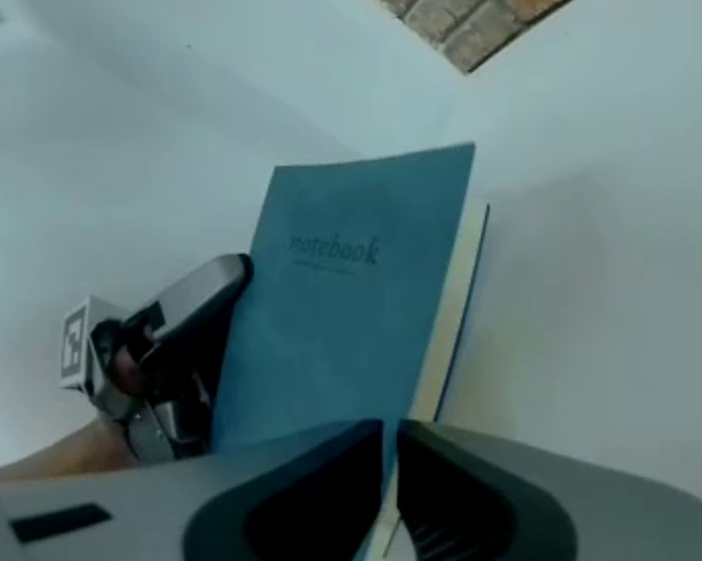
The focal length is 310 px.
I'd like the distance from the camera to pixel (361, 113). Report lengths in cm. A rough figure will do. Don't use digits.
=> thirty-two centimetres
What's the z-distance of pixel (490, 76) from the camera (cm)? A rough figure will do. Don't use digits.
=> twenty-nine centimetres
How much distance separates the camera from pixel (355, 78) (cm)? A rough figure will do. Don't use digits.
=> thirty-two centimetres
distance from camera to pixel (510, 144) (cm)? A rough figure will do. Don't use digits.
=> twenty-one centimetres
What's the camera's distance to pixel (584, 173) (cm)? A rough figure will do. Don't use digits.
=> thirteen centimetres
Tell me which of pixel (596, 310) and pixel (262, 177) is more distant from the lens.
=> pixel (262, 177)
